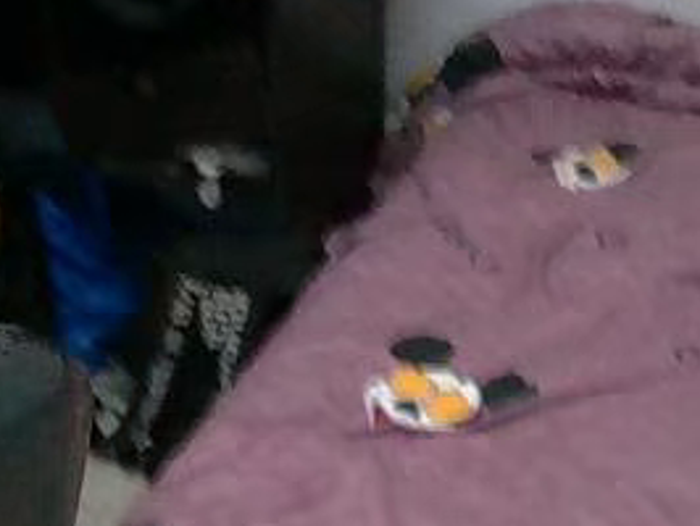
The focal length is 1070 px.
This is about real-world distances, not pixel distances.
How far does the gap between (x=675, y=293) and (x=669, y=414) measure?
17.8 centimetres

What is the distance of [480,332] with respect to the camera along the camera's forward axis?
35.55 inches

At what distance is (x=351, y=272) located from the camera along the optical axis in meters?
1.005

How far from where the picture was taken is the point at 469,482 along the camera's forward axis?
2.375 feet

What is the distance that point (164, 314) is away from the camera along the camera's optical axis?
1283 mm

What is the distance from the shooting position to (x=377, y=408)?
0.814 meters

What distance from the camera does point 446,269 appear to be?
997mm

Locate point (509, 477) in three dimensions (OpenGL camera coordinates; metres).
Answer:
(0.109, -0.147, -0.728)

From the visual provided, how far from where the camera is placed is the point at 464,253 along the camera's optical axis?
3.341 ft

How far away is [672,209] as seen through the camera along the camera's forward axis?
108.6cm

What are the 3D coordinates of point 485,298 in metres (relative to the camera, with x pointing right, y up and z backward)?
(0.120, -0.033, -0.955)

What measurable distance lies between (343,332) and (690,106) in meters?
0.620

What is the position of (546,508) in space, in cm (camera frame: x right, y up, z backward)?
(12.8, -16.1, -69.4)

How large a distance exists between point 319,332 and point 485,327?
141 mm

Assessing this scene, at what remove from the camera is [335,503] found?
0.703m
